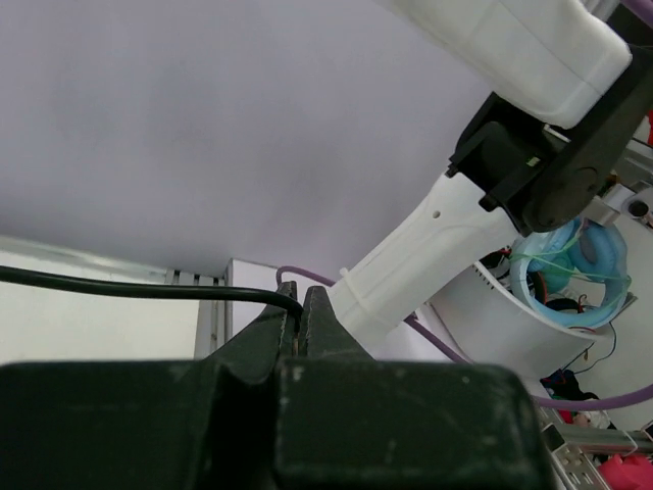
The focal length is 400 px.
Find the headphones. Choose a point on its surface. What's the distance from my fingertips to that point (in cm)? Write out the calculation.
Where the fingertips would meet: pixel (304, 294), depth ≈ 14.9 cm
Headphones: pixel (588, 247), depth ≈ 66.3 cm
Forward = object depth - fingertip depth = 66.3 - 14.9 = 51.4 cm
Right of the fingertips ≈ 45.6 cm
Down from the fingertips ≈ -1.9 cm
Total distance = √(forward² + right² + down²) = √(51.4² + 45.6² + (-1.9)²) = 68.7 cm
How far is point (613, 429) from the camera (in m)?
0.691
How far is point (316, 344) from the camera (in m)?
0.087
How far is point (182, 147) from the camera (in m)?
0.523
